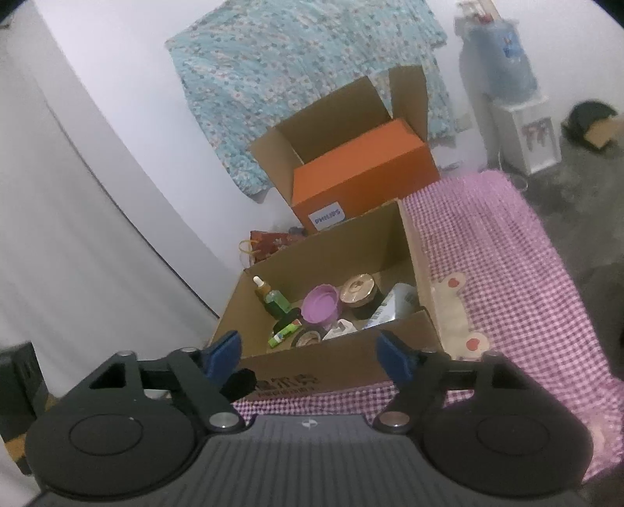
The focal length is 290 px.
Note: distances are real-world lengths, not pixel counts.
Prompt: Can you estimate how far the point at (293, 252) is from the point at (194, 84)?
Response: Approximately 1316 millimeters.

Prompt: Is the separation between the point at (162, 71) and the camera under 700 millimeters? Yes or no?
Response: No.

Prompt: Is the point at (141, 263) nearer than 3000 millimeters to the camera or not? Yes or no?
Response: Yes.

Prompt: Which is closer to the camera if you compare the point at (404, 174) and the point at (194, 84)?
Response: The point at (404, 174).

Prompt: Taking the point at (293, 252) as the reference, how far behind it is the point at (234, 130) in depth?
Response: Approximately 899 millimeters.

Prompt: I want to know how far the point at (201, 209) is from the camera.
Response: Approximately 1199 millimeters.

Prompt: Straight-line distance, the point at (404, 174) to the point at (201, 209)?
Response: Approximately 879 millimeters.

